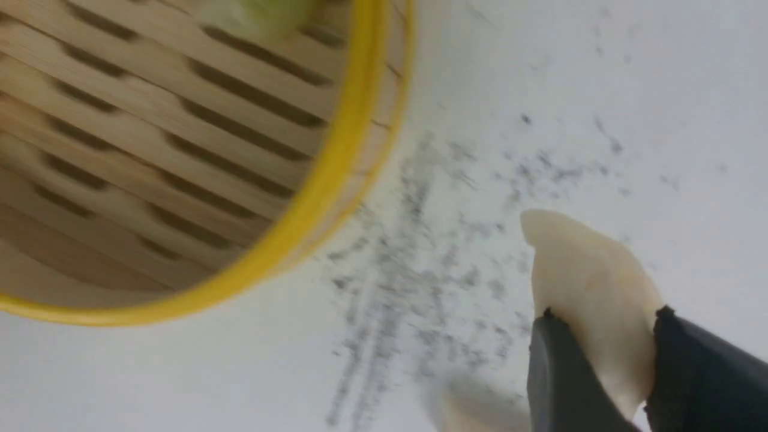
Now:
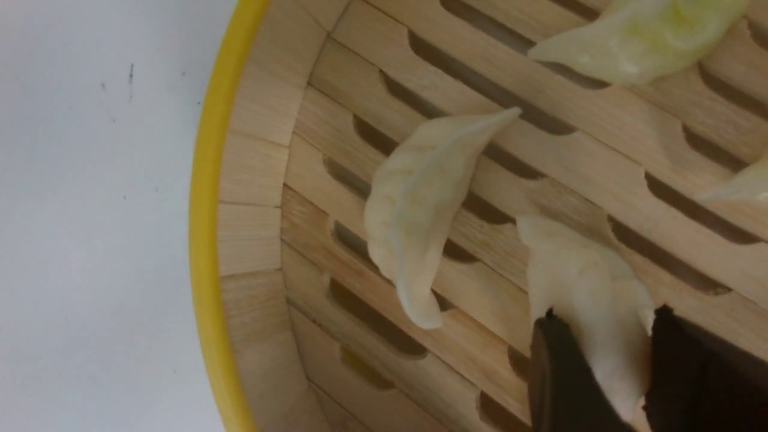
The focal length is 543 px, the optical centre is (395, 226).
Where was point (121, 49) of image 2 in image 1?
out of view
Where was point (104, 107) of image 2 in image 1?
out of view
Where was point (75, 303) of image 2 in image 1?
out of view
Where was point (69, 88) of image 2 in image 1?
out of view
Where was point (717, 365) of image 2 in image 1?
on the gripper
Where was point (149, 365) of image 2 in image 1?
out of view
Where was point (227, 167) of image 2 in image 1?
out of view
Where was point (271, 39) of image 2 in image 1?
out of view
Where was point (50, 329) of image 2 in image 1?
out of view
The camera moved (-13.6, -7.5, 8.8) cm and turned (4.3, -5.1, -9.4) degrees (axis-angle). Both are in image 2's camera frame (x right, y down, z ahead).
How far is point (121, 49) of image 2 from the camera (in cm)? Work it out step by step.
Match in image 1: out of view, so can't triangulate
Depth ≈ 22.0 cm
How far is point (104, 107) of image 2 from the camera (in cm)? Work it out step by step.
Match in image 1: out of view, so can't triangulate
Depth ≈ 22.1 cm
